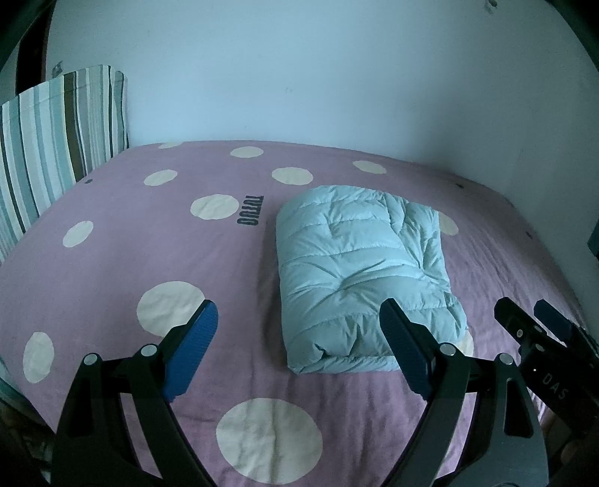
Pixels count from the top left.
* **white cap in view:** nope
